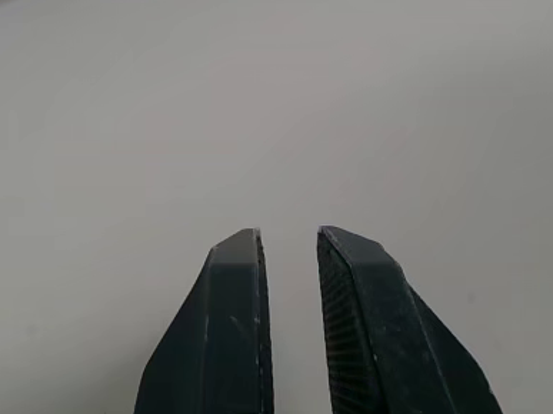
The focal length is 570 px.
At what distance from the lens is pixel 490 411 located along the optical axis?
63mm

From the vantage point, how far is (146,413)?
6.2 centimetres

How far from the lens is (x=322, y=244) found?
96mm

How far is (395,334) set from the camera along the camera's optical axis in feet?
0.23

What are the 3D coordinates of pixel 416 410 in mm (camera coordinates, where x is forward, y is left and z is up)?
(61, -15, -22)

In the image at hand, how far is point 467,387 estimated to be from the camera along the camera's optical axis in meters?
0.07

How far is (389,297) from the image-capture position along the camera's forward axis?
0.242 feet

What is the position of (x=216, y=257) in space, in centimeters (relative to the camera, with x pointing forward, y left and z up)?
(8.3, 0.9, -0.7)

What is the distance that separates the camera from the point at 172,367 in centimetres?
6.5

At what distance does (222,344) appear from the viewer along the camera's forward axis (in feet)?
0.22

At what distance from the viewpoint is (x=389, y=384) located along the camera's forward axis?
0.207 ft

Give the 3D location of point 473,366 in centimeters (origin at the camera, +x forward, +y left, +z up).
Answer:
(6.8, -2.3, -1.9)
